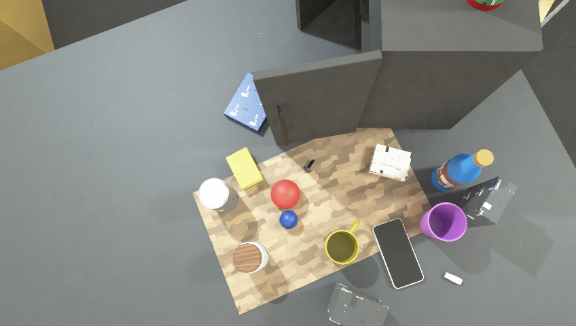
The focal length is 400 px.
[INFO] depth to the cup at pixel (444, 222): 913 mm
[INFO] the sponge at pixel (244, 169) distance from lens: 943 mm
[INFO] farther from camera (the point at (564, 107) vs the box at pixel (390, 162)): The point at (564, 107)
[INFO] the phone at pixel (397, 253) camera range: 910 mm
[INFO] lens-to-point at (472, 9) distance: 601 mm
[INFO] depth reading for the point at (336, 175): 964 mm
